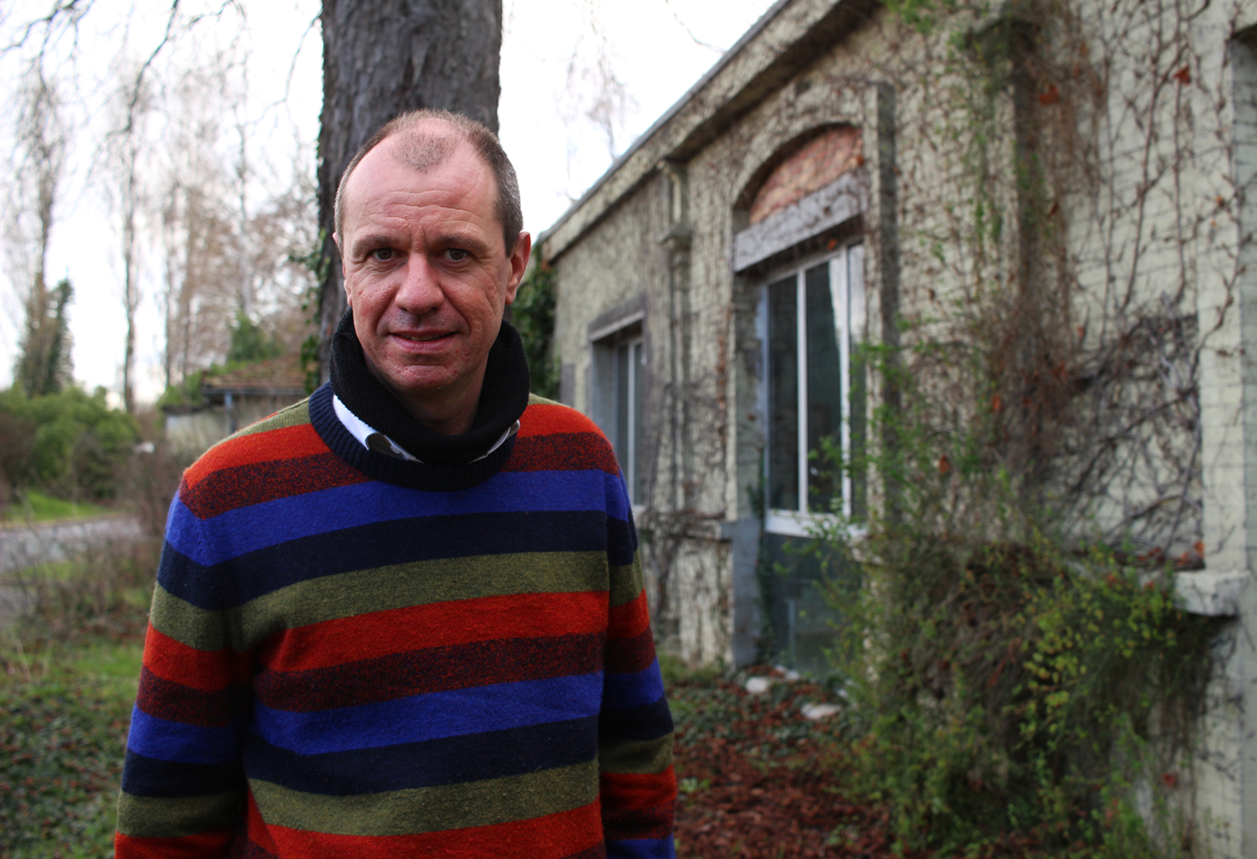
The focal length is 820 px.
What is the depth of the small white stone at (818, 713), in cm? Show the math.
Endpoints: (799, 709), (841, 709)
True span ~ 25.8 cm
Span in the image = 841 - 799 = 42 px
Distance from the camera = focal length * true span / span in the image = 820 * 25.8 / 42 = 503.7 cm
